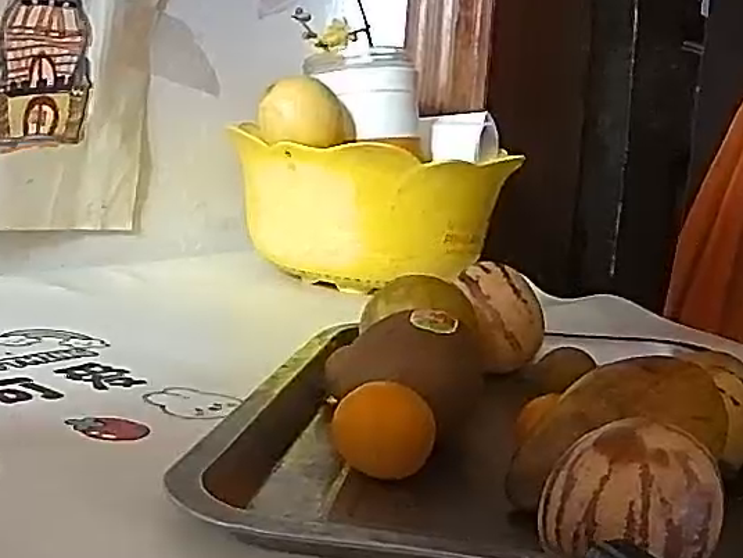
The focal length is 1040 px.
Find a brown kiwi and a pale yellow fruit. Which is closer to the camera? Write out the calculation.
Brown kiwi: at (405, 364), depth ≈ 37.6 cm
Pale yellow fruit: at (304, 110), depth ≈ 66.1 cm
Compare the depths: 37.6 < 66.1
Answer: brown kiwi
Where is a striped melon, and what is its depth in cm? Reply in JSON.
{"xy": [630, 496], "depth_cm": 25.6}
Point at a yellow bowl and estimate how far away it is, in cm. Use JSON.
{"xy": [370, 211], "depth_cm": 67.2}
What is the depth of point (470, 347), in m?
0.393
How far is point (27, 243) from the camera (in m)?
0.667
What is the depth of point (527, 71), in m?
0.860
